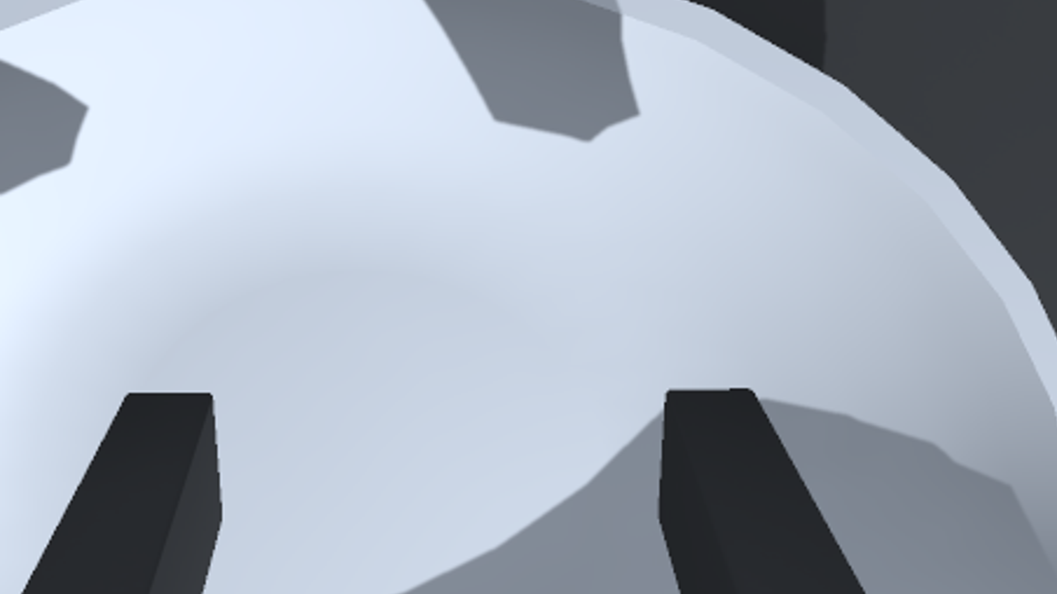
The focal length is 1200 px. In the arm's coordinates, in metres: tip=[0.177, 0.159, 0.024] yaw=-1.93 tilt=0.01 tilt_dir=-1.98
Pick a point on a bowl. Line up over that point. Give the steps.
Bowl: at (372, 351)
Where the gripper would land: (435, 329)
Gap right in the picture ≈ -0.007 m
Gap up in the picture ≈ -0.003 m
Picture right, in the arm's axes = (cos(yaw), sin(yaw)) = (cos(-1.93), sin(-1.93)) = (-0.352, -0.936)
Picture up, in the arm's axes = (-sin(yaw), cos(yaw)) = (0.936, -0.352)
Move = gap right · picture right + gap up · picture up = -0.007 · (-0.352, -0.936) + (-0.003) · (0.936, -0.352) = (0.000, 0.008) m
New position = tip + move = (0.177, 0.159) + (0.000, 0.008) = (0.177, 0.167) m
Distance to move = √(0.000² + 0.008²) = 0.008 m
Lined up to begin with (within 0.02 m)? 0.008 < 0.02, so yes
